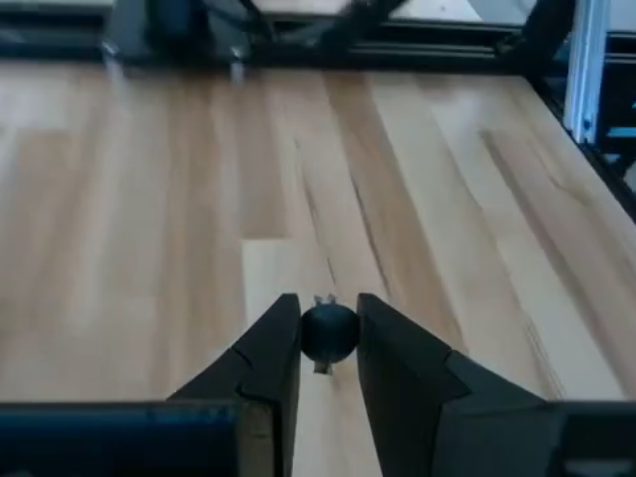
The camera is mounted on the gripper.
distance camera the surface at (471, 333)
~0.27 m
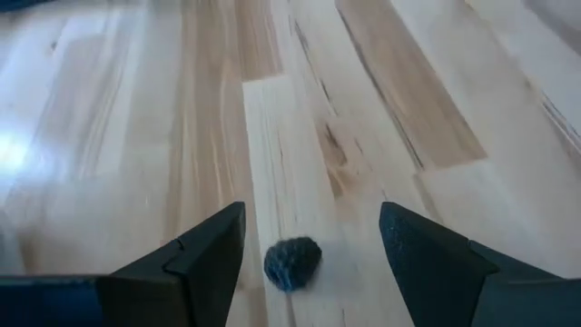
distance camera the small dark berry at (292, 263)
~0.13 m
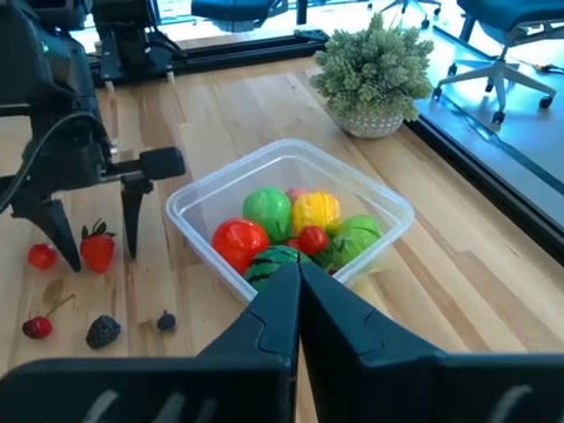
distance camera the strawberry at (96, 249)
~0.36 m
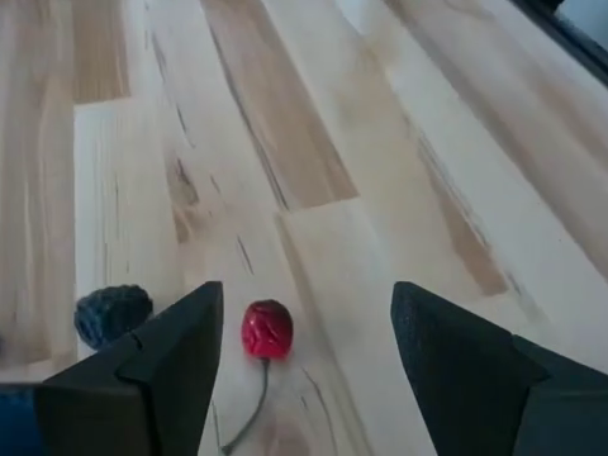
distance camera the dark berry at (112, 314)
~0.14 m
